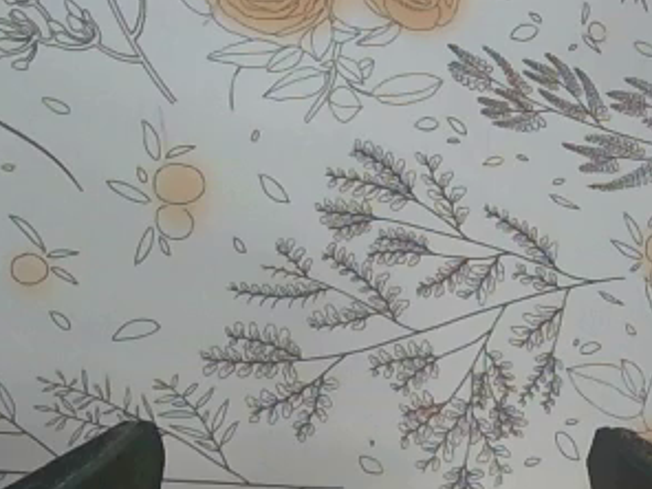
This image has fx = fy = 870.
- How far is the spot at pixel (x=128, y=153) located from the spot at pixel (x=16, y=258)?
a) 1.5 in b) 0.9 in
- a) 1.5 in
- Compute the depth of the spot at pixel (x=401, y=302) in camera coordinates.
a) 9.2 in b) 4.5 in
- a) 9.2 in
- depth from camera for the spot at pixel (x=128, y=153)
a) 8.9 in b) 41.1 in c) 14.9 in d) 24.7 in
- a) 8.9 in
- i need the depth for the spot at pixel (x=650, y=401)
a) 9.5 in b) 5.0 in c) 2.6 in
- a) 9.5 in
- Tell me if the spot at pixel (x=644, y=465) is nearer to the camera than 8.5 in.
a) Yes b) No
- a) Yes
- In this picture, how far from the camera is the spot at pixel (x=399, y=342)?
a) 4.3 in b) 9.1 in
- b) 9.1 in
